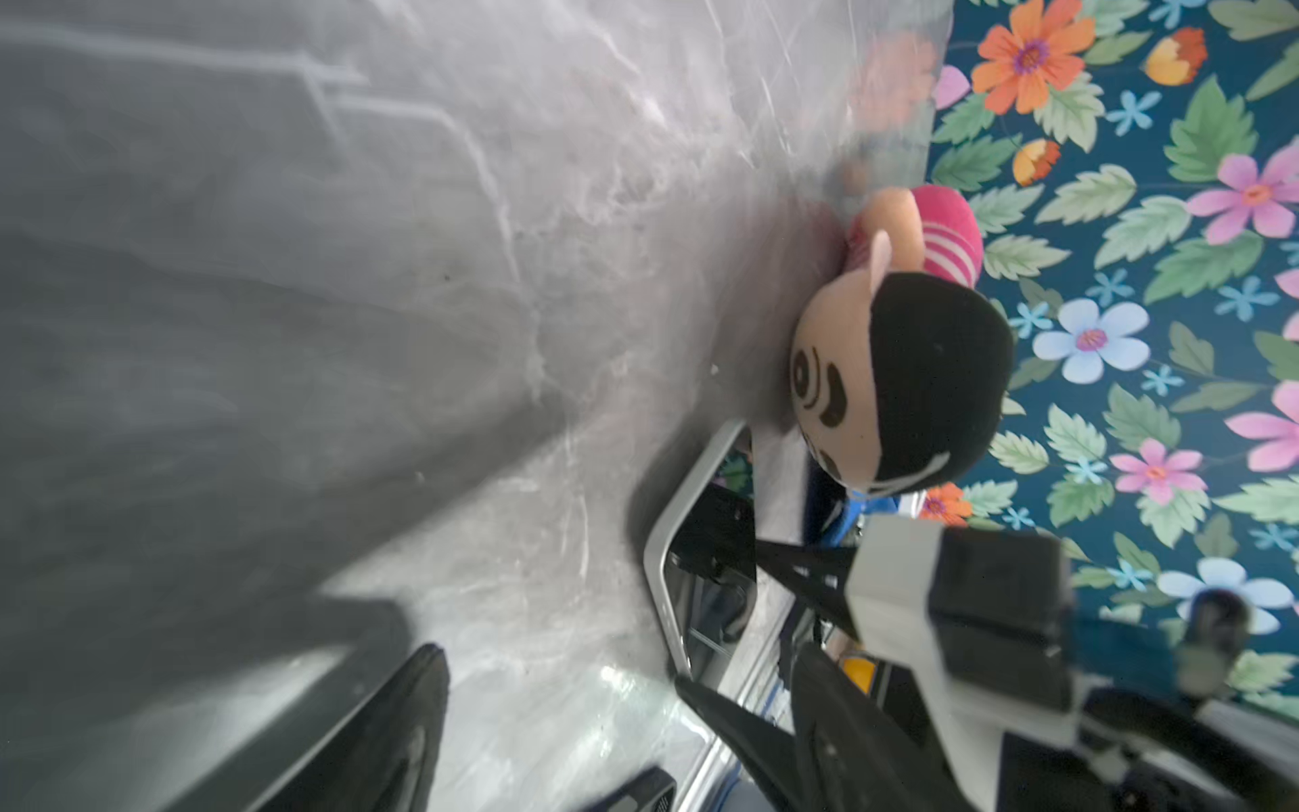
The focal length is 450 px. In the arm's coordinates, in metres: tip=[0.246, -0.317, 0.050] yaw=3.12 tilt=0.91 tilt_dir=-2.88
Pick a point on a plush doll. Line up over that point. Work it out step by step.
Plush doll: pixel (904, 345)
Going straight down, the gripper lands at: (499, 594)
Error right in the picture ≈ 0.159 m
Error up in the picture ≈ 0.051 m
Picture right, in the arm's axes = (cos(yaw), sin(yaw)) = (cos(3.12), sin(3.12)) = (-1.000, 0.022)
Picture up, in the arm's axes = (-sin(yaw), cos(yaw)) = (-0.022, -1.000)
Move = error right × picture right + error up × picture up = 0.159 × (-1.000, 0.022) + 0.051 × (-0.022, -1.000) = (-0.160, -0.048) m
Target = tip + move = (0.246, -0.317) + (-0.160, -0.048) = (0.086, -0.365) m
Length of the move = √((-0.160)² + (-0.048)²) = 0.167 m
Already lined up (within 0.02 m)? 0.167 ≥ 0.02, so no
